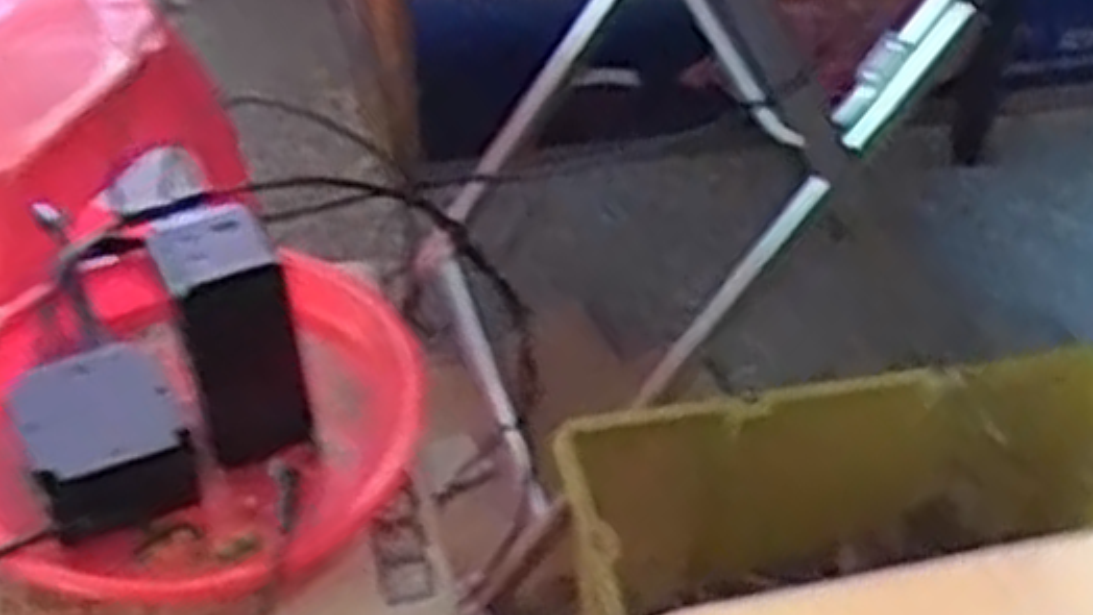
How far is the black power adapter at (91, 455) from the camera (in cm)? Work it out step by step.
Edge pixels: (79, 350), (134, 529)
True size: about 9.2 cm
Size in the image = sqrt((134 - 79)^2 + (529 - 350)^2) = 187 px
Focal length: about 1510 px
Distance = focal length * true size / size in the image = 1510 * 9.2 / 187 = 74.3 cm
